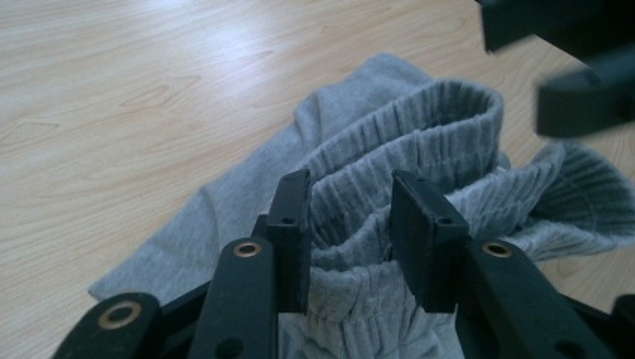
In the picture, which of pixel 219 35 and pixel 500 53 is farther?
pixel 500 53

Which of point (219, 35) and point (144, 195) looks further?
point (219, 35)

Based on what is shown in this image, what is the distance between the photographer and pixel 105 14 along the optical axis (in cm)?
28.1

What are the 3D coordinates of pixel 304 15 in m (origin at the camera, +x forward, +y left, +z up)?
(0.336, 0.014, 0.170)

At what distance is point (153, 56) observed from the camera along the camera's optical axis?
261 mm

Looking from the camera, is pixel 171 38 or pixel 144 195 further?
pixel 171 38

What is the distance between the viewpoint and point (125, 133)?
8.34 inches

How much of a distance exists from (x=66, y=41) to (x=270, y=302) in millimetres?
304

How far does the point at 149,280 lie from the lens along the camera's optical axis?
0.448 feet

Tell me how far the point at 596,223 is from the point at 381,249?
0.258 ft

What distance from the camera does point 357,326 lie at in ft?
0.321

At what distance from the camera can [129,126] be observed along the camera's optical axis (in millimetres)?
215

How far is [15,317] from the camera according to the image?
0.144 m

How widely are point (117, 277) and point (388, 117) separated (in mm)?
128

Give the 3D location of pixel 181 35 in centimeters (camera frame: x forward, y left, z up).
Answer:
(28.2, 11.9, 12.6)

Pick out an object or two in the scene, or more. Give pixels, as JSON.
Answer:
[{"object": "ribbed band", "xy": [420, 135]}]

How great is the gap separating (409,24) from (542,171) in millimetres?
309

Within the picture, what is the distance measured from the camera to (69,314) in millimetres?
148
